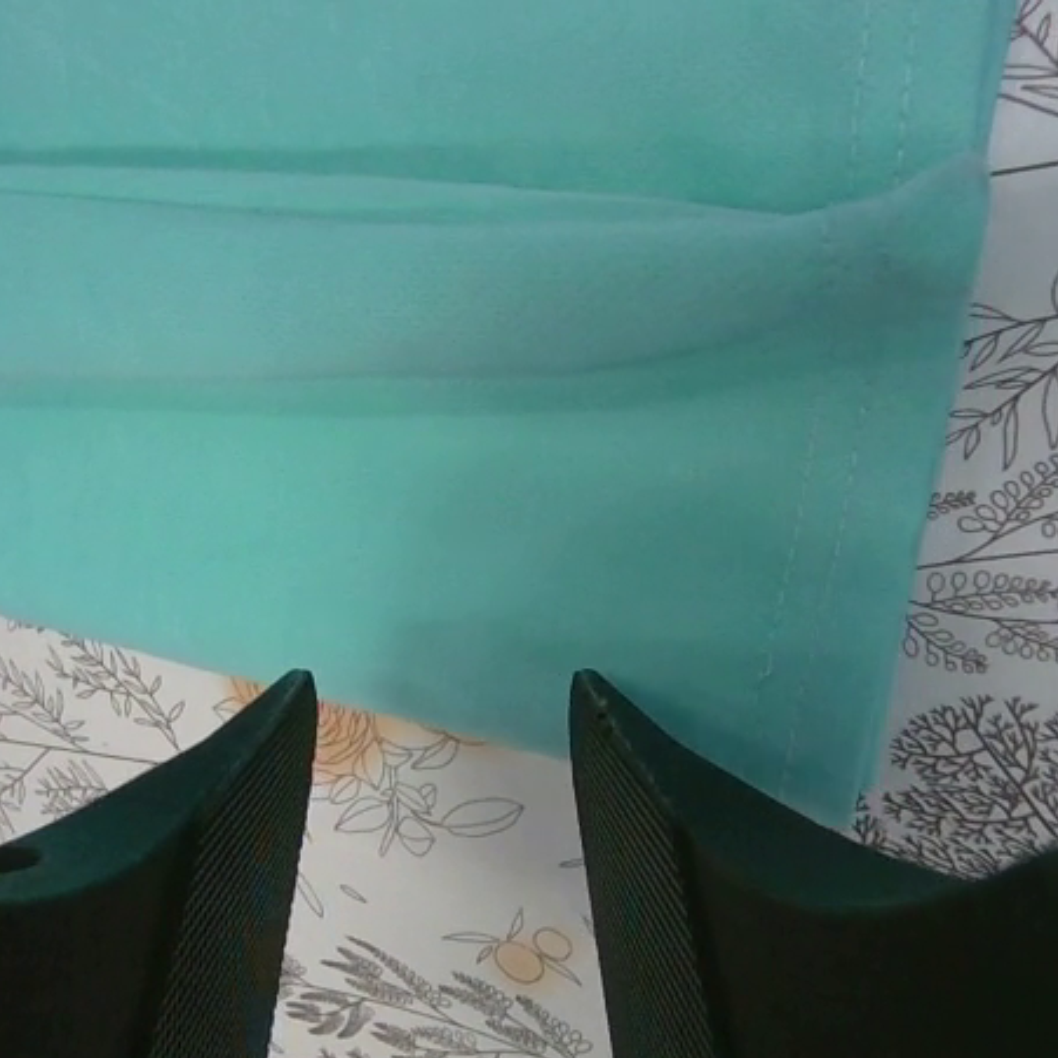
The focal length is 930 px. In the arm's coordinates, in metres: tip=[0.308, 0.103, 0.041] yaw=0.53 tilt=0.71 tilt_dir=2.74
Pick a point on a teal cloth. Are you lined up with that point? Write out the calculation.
Teal cloth: at (439, 353)
Going straight down, the gripper lands at: (517, 627)
Offset right in the picture ≈ -0.015 m
Offset up in the picture ≈ 0.051 m
Picture right, in the arm's axes = (cos(yaw), sin(yaw)) = (cos(0.53), sin(0.53)) = (0.863, 0.506)
Picture up, in the arm's axes = (-sin(yaw), cos(yaw)) = (-0.506, 0.863)
Move = offset right × picture right + offset up × picture up = -0.015 × (0.863, 0.506) + 0.051 × (-0.506, 0.863) = (-0.039, 0.036) m
New position = tip + move = (0.308, 0.103) + (-0.039, 0.036) = (0.269, 0.139) m
Distance to move = √((-0.039)² + 0.036²) = 0.053 m
Lined up (within 0.02 m)? 0.053 ≥ 0.02, so no
